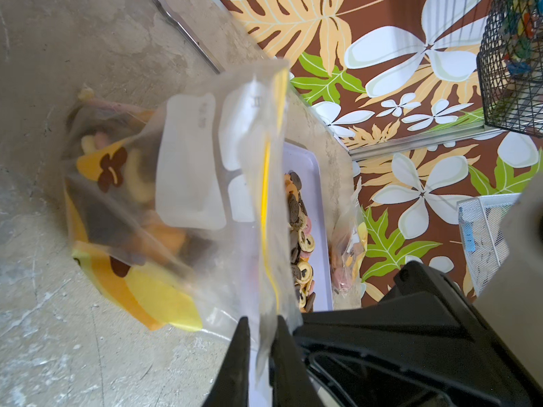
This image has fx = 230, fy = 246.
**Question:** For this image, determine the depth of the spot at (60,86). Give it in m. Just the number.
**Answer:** 0.139

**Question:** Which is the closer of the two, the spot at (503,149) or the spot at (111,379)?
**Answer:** spot at (111,379)

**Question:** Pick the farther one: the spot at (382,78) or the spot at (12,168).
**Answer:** spot at (382,78)

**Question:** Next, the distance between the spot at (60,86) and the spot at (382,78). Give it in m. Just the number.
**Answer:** 0.521

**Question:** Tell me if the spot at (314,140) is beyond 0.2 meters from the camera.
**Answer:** yes

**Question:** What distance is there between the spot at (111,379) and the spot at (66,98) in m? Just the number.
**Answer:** 0.177

